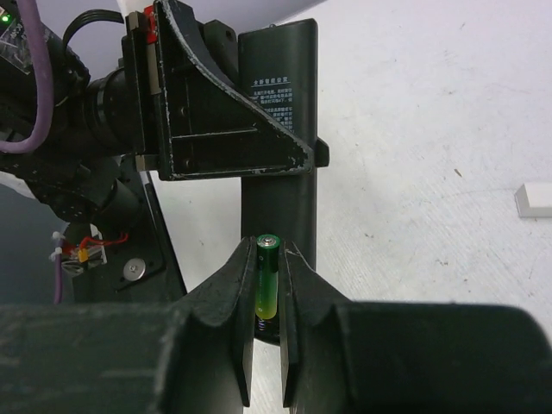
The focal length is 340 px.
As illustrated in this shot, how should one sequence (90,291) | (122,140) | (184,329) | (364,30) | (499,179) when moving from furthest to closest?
(364,30), (90,291), (499,179), (122,140), (184,329)

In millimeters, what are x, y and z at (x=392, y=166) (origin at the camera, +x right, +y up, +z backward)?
(145, 48, -415)

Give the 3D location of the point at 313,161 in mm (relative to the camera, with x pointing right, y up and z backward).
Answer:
(21, 24, -183)

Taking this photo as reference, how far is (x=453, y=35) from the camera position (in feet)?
1.61

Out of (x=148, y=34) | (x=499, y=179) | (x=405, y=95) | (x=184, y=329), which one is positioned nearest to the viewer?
(x=184, y=329)

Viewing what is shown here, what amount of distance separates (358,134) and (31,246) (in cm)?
48.4

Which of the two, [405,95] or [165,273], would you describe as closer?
[165,273]

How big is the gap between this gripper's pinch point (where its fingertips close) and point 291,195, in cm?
5.4

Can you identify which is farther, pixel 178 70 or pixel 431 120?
pixel 431 120

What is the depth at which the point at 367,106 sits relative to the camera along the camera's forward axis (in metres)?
0.47

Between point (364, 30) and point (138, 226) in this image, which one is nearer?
point (138, 226)

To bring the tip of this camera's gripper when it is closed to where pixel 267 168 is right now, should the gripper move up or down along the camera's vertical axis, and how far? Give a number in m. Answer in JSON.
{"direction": "up", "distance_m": 0.039}

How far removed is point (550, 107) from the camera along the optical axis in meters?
0.41

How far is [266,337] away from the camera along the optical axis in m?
0.18

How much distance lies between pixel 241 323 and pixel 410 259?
32.0 centimetres

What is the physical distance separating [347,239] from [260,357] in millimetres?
157

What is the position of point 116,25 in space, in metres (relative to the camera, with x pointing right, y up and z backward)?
(-0.262, 0.299, -0.556)

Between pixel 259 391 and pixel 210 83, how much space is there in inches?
11.41

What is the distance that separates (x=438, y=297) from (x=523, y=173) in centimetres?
17.5

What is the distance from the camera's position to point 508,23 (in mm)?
479

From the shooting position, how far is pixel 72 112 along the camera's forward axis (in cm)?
23.8

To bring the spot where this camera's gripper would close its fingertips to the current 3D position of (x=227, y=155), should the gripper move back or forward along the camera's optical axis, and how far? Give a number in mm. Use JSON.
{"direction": "forward", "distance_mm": 44}

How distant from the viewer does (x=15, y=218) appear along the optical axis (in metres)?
0.50

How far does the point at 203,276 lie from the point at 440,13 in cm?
52.3

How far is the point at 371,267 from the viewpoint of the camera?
0.36m

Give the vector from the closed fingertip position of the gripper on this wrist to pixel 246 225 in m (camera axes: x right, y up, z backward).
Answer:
(-0.014, 0.007, -0.058)

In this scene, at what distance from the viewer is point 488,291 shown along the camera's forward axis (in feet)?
1.08
